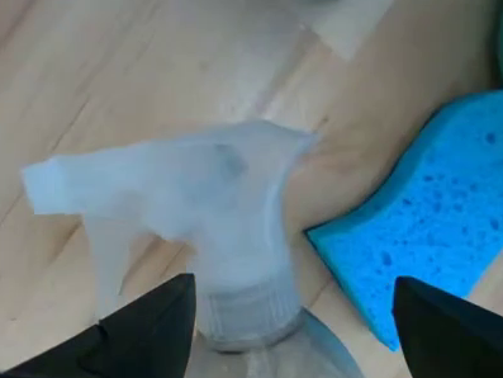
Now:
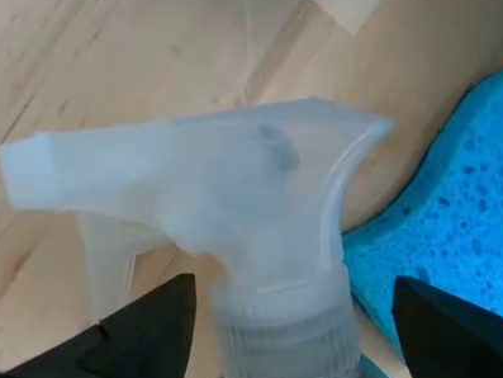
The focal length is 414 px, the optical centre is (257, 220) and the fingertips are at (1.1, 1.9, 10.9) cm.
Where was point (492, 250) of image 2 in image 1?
[442, 242]
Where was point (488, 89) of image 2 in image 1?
[449, 114]
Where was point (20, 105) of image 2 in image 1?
[78, 106]
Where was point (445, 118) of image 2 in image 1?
[414, 134]
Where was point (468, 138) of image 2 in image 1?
[429, 153]
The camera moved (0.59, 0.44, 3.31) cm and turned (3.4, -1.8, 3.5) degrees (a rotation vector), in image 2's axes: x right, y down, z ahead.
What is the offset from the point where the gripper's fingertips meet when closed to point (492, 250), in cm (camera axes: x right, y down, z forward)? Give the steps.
In image 1: (442, 242)
Lens distortion: small
Corrected for the turn = (442, 242) rotated by (-3.4, 1.8, -3.5) degrees = (460, 255)
Shift in x = 460 - 492 = -32 px
Pixels from centre = 460 - 257 = 203 px
Depth = (focal length * move right - pixels from centre * move ahead) / shift = (414 * 0.59 - 203 * 3.31) / (-32) = (244.26 - 671.93) / (-32) = -427.67 / (-32) = 13.4 cm
Right of the camera = (x - centre x) * depth / focal length = (492 - 257) * 13.4 / 414 = 7.6 cm
Down from the camera = (y - centre y) * depth / focal length = (250 - 220) * 13.4 / 414 = 1.0 cm
Offset = (right, down, depth) - fingertips = (7.6, 1.0, 13.4) - (1.1, 1.9, 10.9) = (6.5, -0.9, 2.5) cm
Is that point where the fingertips would close? no
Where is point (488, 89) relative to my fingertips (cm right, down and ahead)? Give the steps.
In image 1: (449, 114)
Lens distortion: small
Corrected for the turn = (449, 114) rotated by (-3.4, 1.8, -3.5) degrees = (456, 127)
Shift in y = 127 - 89 = 38 px
Pixels from centre = 127 - 220 = -93 px
Depth = (focal length * move down - pixels from centre * move ahead) / shift = (414 * 0.44 - (-93) * 3.31) / 38 = (182.16 - (-307.83)) / 38 = 489.99 / 38 = 12.9 cm
Right of the camera = (x - centre x) * depth / focal length = (488 - 257) * 12.9 / 414 = 7.2 cm
Down from the camera = (y - centre y) * depth / focal length = (89 - 220) * 12.9 / 414 = -4.1 cm
Offset = (right, down, depth) - fingertips = (7.2, -4.1, 12.9) - (1.1, 1.9, 10.9) = (6.1, -6.0, 2.0) cm
Is that point where the fingertips would close? no
